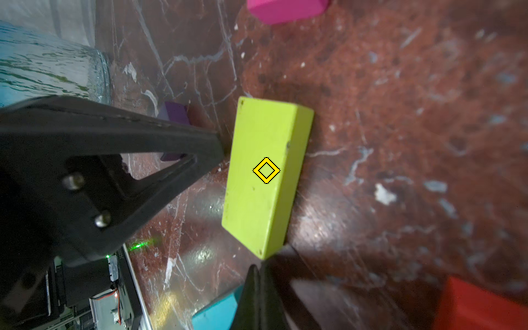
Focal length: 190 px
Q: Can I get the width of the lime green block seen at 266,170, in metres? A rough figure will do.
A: The lime green block seen at 266,170 measures 0.03 m across.
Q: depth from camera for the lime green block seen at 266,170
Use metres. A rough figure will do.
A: Along the camera's viewing axis, the lime green block seen at 266,170 is 0.07 m out.
